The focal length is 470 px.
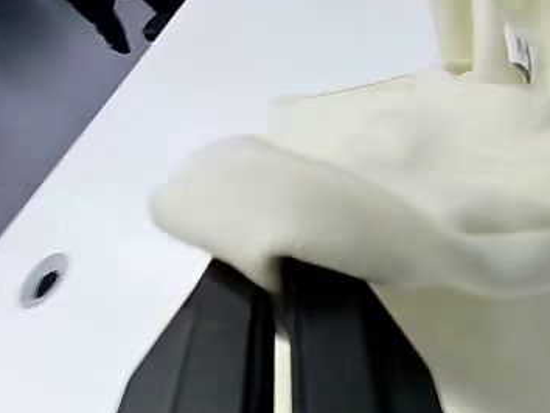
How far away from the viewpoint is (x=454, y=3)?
0.230m

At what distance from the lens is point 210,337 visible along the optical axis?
64mm

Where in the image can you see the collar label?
(518, 50)

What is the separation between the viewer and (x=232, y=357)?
61mm

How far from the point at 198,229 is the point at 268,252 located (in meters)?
0.014

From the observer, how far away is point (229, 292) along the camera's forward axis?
6.8cm

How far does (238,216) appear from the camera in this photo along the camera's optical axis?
74 mm

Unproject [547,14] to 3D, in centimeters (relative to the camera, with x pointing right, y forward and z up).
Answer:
(11.4, 19.2, 8.0)

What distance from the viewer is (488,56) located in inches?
8.21

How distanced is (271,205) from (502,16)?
7.12 inches

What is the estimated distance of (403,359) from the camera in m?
0.060

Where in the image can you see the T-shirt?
(443,187)

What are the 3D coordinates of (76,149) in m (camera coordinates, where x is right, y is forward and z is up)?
(-0.248, 0.625, 0.071)

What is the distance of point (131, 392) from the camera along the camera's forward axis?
0.063 m
